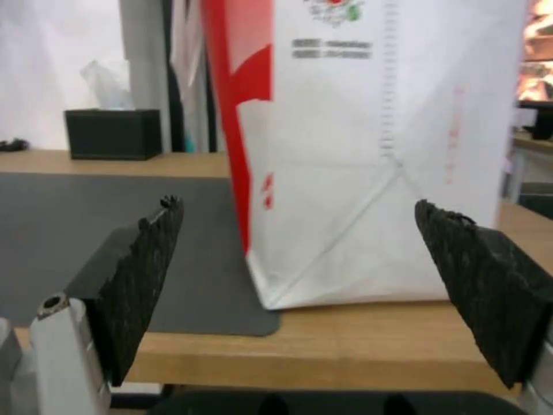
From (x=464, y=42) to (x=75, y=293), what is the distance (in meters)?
0.270

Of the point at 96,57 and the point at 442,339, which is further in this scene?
the point at 96,57

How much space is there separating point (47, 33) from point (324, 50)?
3.093 feet

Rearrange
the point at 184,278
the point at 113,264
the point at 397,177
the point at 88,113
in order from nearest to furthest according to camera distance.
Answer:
the point at 113,264 < the point at 397,177 < the point at 184,278 < the point at 88,113

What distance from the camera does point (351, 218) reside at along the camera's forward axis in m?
0.230

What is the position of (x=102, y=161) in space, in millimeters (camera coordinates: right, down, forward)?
(-462, -87, 726)

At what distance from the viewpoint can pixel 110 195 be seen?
495 mm

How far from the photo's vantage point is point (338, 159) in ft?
0.730

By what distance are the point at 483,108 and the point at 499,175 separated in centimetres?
5.0

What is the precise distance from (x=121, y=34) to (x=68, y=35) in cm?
15.1

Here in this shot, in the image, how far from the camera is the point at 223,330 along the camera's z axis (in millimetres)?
228

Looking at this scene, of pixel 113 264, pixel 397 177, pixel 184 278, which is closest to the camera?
pixel 113 264

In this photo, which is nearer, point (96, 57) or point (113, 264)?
point (113, 264)

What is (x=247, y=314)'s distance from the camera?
0.804 feet

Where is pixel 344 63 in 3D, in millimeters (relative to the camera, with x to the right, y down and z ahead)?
(50, -82, 214)

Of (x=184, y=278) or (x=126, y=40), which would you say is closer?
(x=184, y=278)

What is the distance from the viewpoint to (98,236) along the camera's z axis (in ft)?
1.187

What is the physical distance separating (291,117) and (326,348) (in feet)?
0.457

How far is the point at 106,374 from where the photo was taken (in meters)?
0.075

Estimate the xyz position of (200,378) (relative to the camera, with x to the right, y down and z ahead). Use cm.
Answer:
(-6.0, 10.0, 21.5)

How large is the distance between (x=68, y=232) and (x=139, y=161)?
1.298 feet

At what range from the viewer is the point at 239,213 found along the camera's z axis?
10.60 inches

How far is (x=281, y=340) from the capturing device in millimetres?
224
